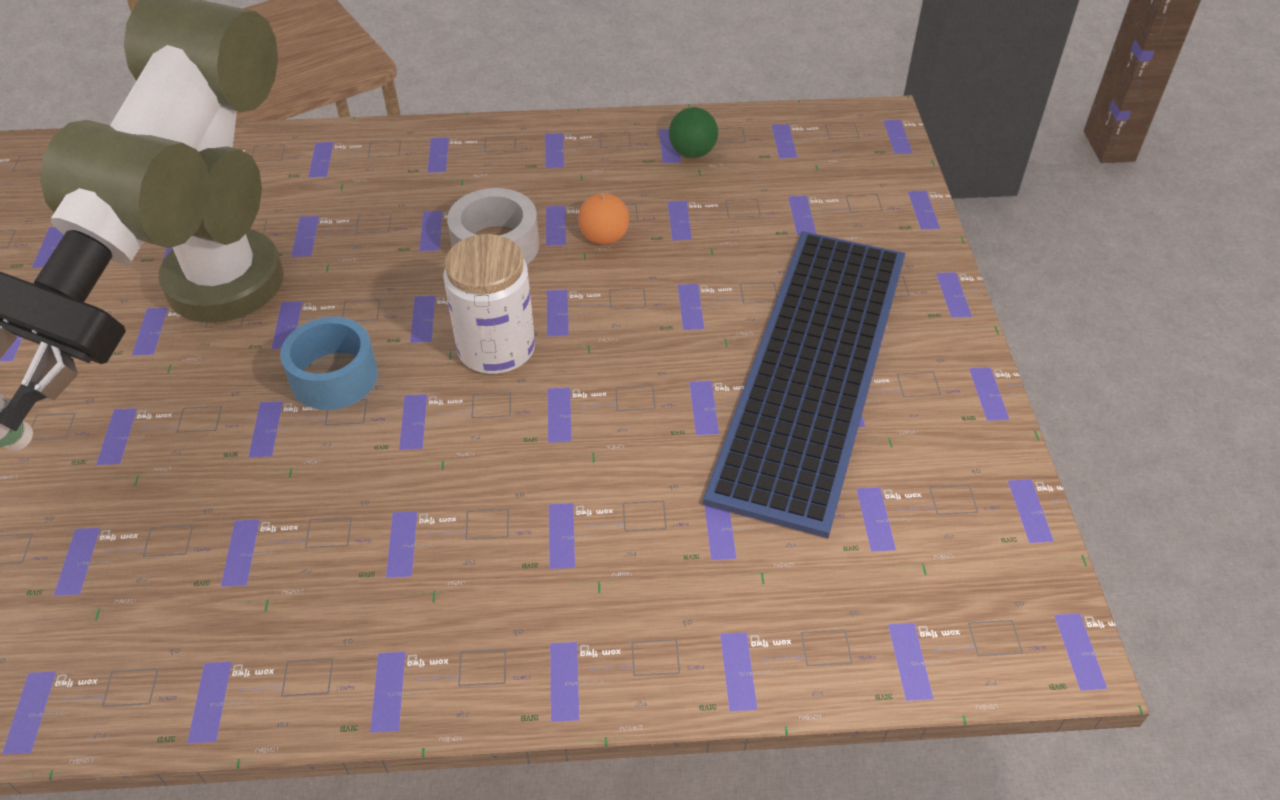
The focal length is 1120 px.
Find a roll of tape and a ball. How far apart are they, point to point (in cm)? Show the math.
Roll of tape: pixel (323, 344), depth ≈ 126.2 cm
Ball: pixel (693, 132), depth ≈ 146.2 cm
Difference across the image ≈ 51.5 cm
Depth difference = 146.2 − 126.2 = 20.0 cm
Total distance = √(difference across the image² + depth difference²) = √(51.5² + 20.0²) = 55.2 cm
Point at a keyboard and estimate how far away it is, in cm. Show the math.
Location: (807, 386)
Edges: (753, 365), (866, 395)
Apparent span = √((866 − 753)² + (395 − 365)²) = 117 px
True span ≈ 12.7 cm
Depth = focal length × true span ÷ apparent span = 1120 × 12.7 ÷ 117 = 121.6 cm
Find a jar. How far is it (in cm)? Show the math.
Location: (489, 303)
Edges: (479, 235), (502, 372)
Apparent span = √((502 − 479)² + (372 − 235)²) = 139 px
True span ≈ 15.3 cm
Depth = focal length × true span ÷ apparent span = 1120 × 15.3 ÷ 139 = 123.3 cm
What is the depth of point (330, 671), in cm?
101.6
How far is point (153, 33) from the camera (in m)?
1.162
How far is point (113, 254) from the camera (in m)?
1.116
